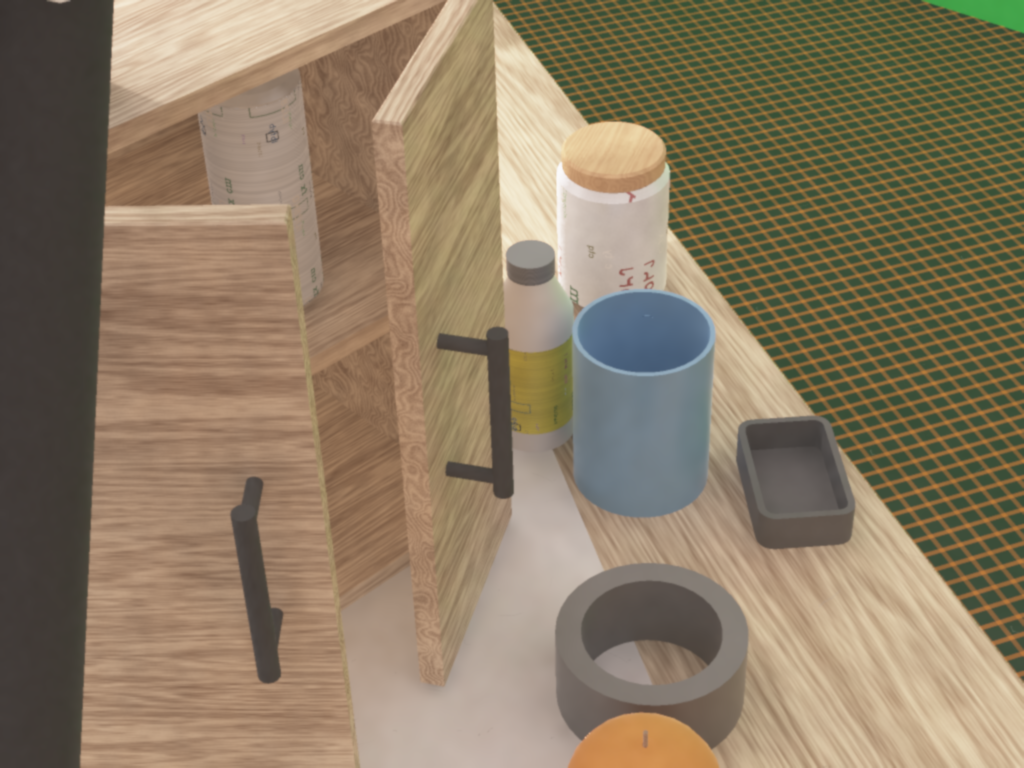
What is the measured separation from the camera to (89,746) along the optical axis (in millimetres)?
934

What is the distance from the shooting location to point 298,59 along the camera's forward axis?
0.844m

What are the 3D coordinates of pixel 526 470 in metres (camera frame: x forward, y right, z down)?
(1.152, 0.009, 0.055)

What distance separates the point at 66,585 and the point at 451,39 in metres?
0.324

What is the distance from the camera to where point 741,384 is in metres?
1.215

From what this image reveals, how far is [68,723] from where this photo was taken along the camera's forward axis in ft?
2.281

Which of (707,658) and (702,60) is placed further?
(702,60)

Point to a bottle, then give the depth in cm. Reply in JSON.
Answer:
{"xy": [538, 348], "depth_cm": 111.3}

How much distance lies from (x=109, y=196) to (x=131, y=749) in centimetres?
32.8

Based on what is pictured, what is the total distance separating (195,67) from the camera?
0.826 metres

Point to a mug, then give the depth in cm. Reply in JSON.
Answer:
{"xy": [642, 415], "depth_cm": 106.6}

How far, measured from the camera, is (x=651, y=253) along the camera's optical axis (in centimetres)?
125.2

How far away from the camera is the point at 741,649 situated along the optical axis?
966 millimetres

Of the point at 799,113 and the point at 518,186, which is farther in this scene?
the point at 799,113

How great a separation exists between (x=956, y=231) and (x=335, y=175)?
2023 millimetres

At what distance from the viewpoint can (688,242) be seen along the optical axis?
114.49 inches

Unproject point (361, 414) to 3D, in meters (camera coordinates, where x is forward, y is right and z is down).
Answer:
(1.177, -0.097, 0.020)

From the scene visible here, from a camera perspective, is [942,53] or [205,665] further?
[942,53]

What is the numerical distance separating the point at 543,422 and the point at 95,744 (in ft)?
1.170
